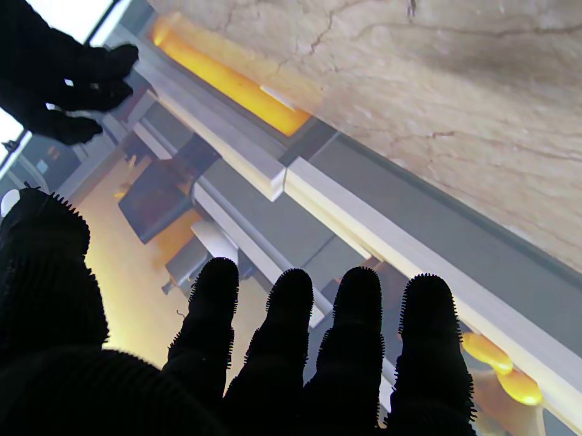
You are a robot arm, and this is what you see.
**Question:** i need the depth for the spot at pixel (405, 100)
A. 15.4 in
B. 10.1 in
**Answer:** A

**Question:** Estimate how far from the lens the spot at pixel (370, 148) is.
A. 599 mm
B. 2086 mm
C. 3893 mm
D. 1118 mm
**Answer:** A

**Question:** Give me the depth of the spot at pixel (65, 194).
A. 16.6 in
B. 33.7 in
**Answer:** B

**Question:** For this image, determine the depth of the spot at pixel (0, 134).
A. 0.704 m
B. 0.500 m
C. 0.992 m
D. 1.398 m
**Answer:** C

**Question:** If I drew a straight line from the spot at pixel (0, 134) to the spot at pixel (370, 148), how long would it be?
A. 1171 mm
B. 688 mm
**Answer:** A

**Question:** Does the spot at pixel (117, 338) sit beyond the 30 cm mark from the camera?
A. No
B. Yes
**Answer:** B

